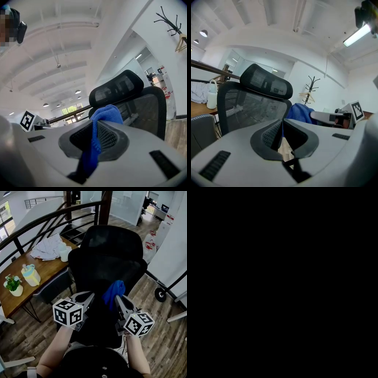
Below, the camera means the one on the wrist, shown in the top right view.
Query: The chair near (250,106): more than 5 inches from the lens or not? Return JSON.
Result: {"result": true}
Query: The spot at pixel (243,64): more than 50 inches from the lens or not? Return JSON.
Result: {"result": true}
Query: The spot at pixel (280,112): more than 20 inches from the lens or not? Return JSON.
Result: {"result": false}
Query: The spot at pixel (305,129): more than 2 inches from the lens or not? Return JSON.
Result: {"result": true}
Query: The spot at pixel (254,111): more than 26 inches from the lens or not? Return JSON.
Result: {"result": false}
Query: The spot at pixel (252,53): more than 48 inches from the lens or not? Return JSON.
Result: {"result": true}
